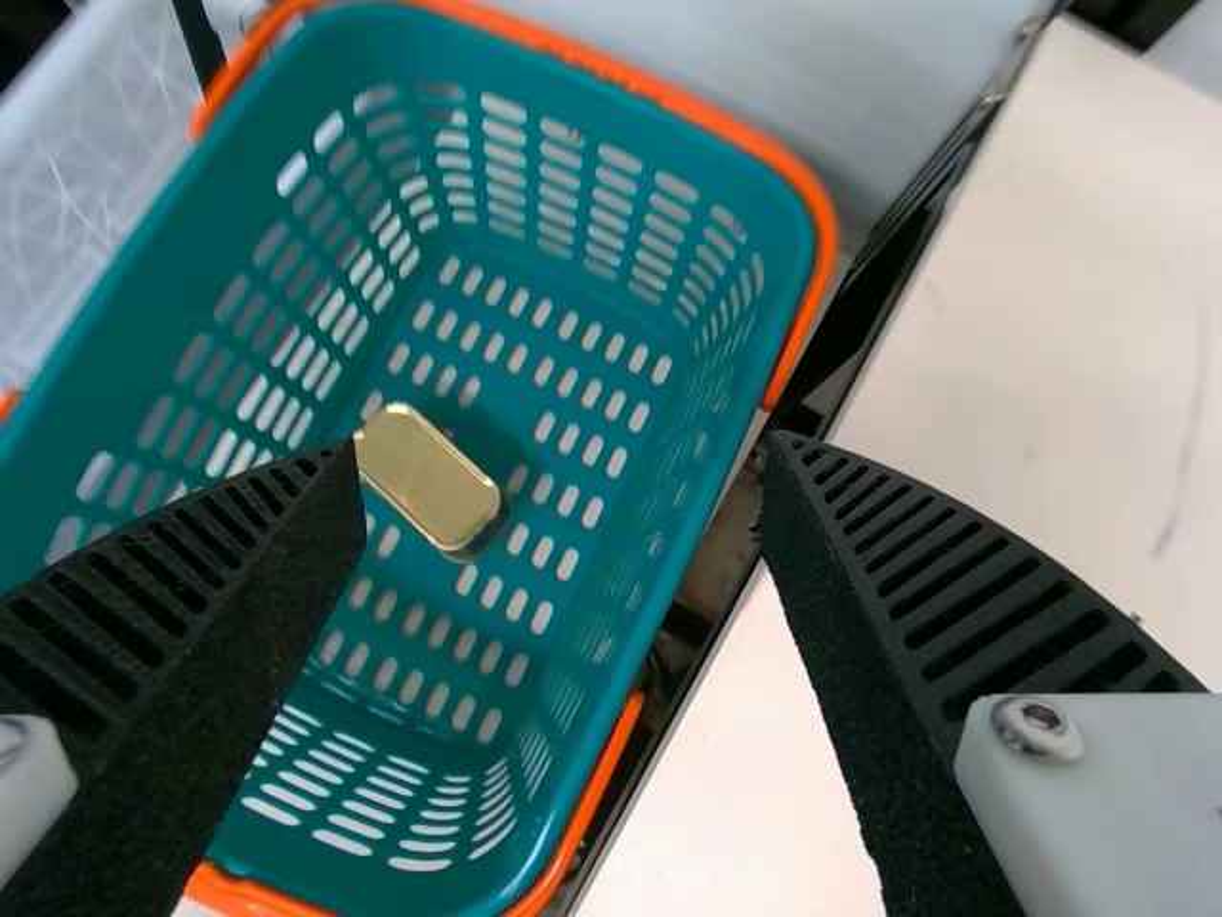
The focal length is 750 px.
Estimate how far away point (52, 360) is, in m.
0.282
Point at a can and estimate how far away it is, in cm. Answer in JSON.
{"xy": [430, 478], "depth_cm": 43.6}
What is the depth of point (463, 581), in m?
0.472
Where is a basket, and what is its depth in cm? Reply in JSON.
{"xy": [346, 50], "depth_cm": 34.0}
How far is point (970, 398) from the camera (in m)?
0.280
